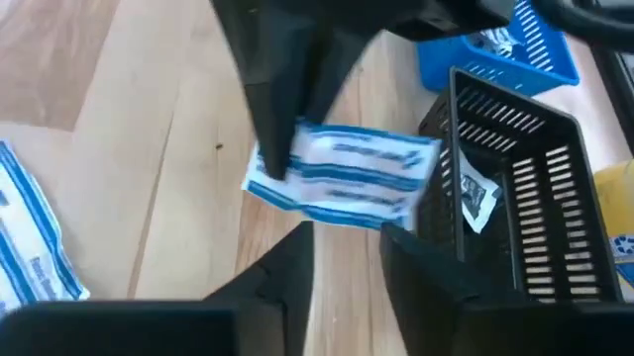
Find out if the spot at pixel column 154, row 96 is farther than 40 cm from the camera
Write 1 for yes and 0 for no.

0

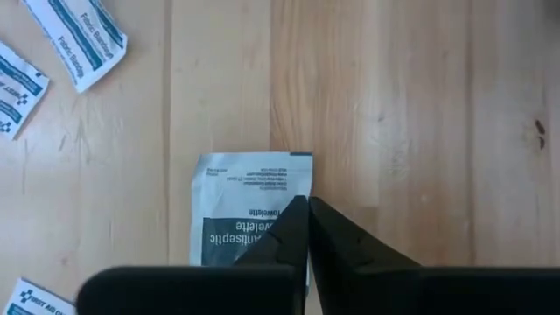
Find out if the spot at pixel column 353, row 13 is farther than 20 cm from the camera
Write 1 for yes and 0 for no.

0

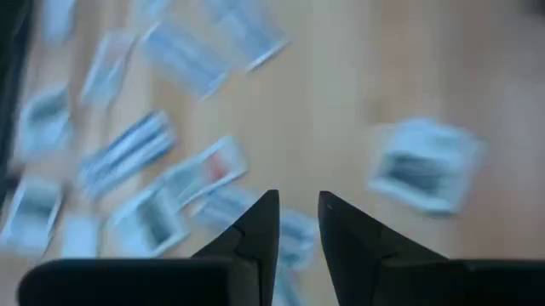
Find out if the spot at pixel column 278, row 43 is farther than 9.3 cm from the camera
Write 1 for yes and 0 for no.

1

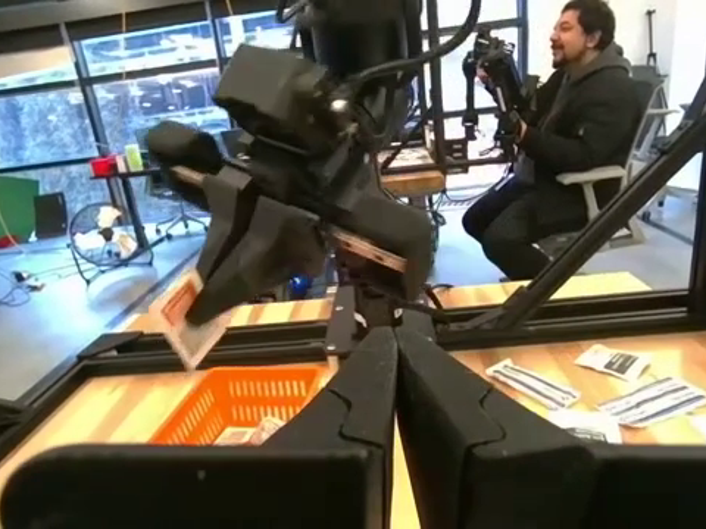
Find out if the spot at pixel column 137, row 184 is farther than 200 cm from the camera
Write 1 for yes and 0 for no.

1

